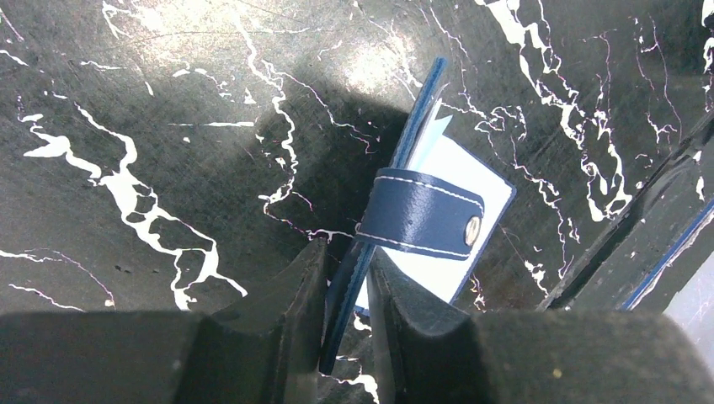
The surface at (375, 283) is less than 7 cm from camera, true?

Nope.

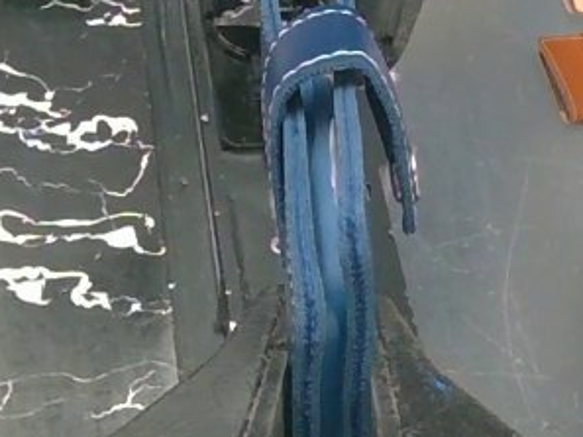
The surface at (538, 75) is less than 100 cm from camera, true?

Yep.

